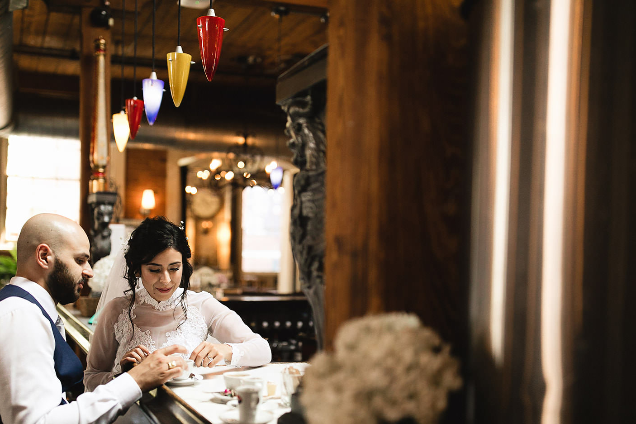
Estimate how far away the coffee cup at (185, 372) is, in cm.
200.6
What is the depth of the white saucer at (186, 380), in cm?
197.3
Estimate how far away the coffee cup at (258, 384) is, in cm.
150.9
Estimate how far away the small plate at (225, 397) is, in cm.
176.9
